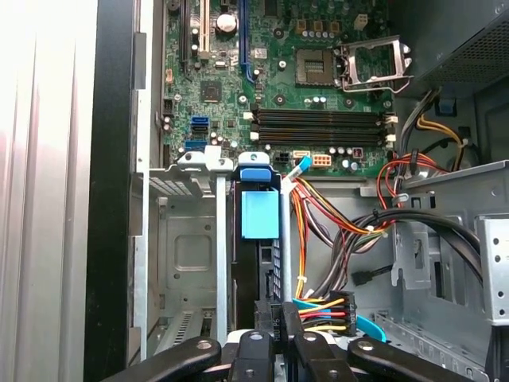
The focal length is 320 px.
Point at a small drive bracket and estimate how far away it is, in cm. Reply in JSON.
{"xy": [411, 255], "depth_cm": 28.4}
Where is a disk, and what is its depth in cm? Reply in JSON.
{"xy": [261, 209], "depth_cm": 17.4}
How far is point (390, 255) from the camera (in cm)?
33.4
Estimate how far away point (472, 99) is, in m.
0.358
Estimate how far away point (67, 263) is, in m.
0.310
